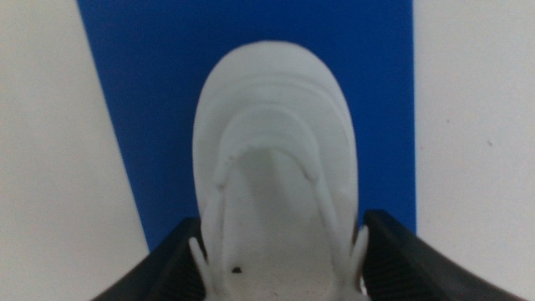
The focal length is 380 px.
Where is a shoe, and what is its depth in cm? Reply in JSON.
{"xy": [276, 153], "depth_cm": 11.3}
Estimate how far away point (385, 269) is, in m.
0.10
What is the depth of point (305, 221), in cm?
11.2
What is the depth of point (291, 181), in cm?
11.3
